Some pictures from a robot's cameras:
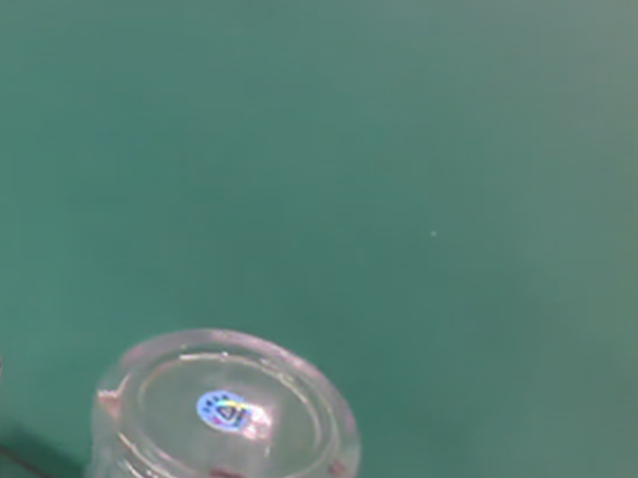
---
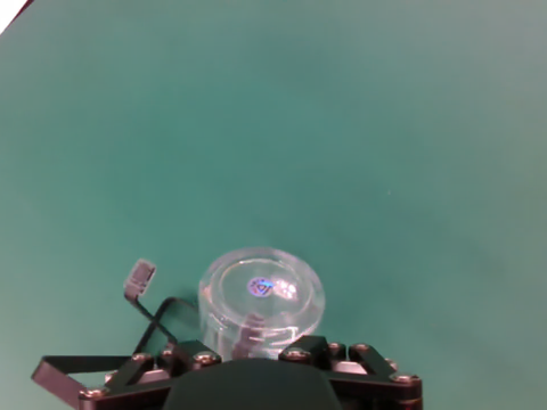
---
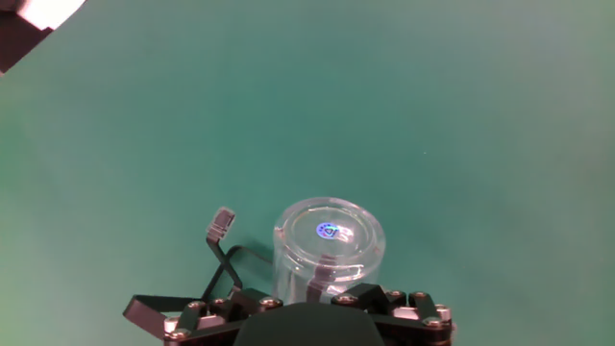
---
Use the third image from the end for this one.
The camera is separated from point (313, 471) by 0.263m.
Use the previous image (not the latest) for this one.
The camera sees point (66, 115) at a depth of 0.496m.
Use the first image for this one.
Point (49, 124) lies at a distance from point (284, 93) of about 0.103m.
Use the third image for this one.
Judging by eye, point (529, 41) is 0.457m from the camera.
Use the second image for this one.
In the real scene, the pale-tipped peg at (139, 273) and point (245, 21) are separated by 0.306m, point to point.
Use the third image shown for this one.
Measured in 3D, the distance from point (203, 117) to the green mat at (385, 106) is 0.192m.
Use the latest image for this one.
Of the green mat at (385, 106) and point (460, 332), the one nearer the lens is point (460, 332).
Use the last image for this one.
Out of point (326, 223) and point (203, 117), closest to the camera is point (326, 223).
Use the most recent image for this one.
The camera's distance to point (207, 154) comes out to 0.450m.
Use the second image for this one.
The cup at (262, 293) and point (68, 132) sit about 0.300m from each other.
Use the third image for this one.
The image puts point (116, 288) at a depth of 0.420m.
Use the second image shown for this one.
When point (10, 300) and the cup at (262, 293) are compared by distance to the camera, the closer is the cup at (262, 293).
